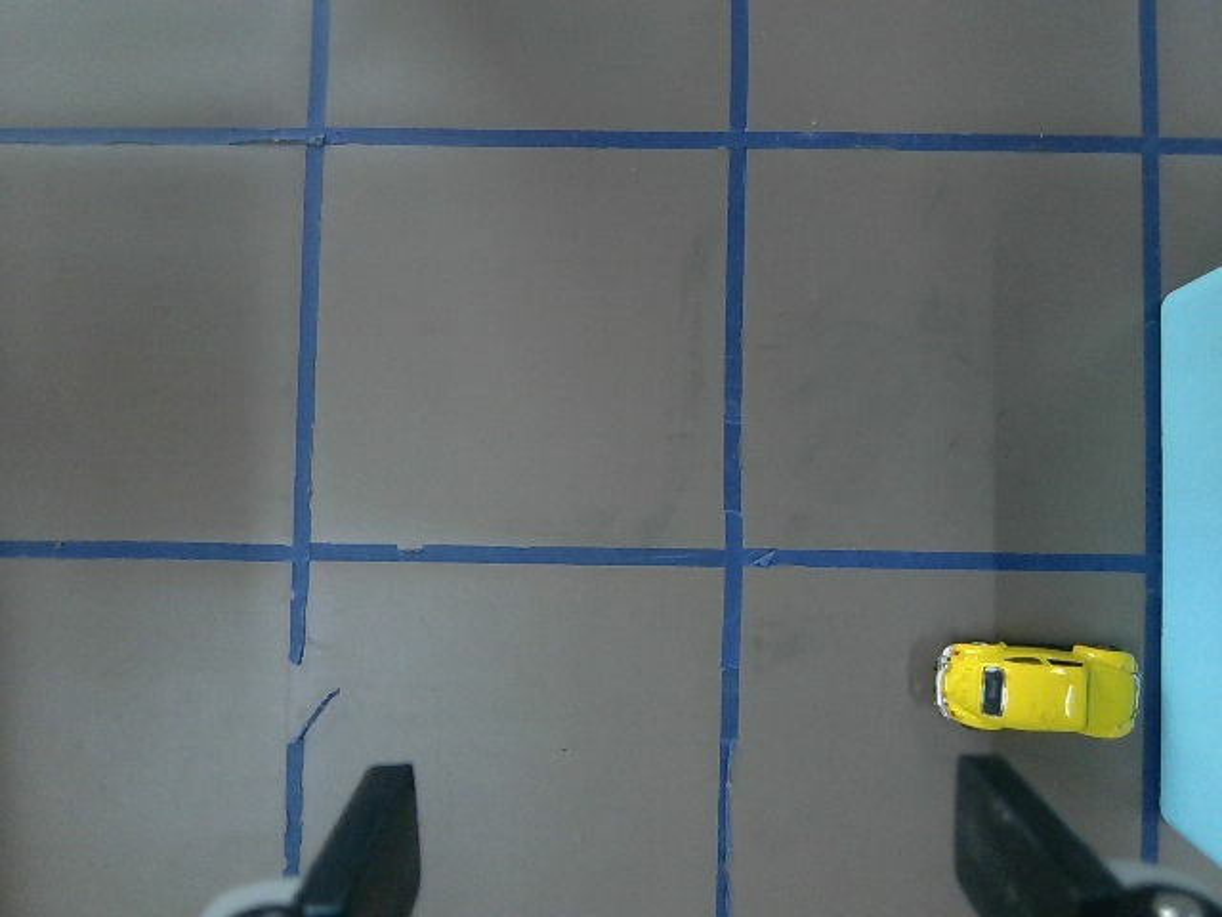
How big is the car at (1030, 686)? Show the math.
Real size ≈ 10.8 cm
Endpoints: (935, 679), (1139, 695)
Size in the image = √((1139 − 935)² + (695 − 679)²) = 205 px
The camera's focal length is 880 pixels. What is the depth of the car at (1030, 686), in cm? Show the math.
Distance = focal length × real size ÷ size in the image = 880 × 10.8 ÷ 205 = 46.4 cm
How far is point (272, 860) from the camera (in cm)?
50.1
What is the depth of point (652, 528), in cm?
50.4
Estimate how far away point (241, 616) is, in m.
0.504
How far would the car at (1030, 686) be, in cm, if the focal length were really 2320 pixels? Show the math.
Distance = focal length × real size ÷ size in the image = 2320 × 10.8 ÷ 205 = 122.2 cm
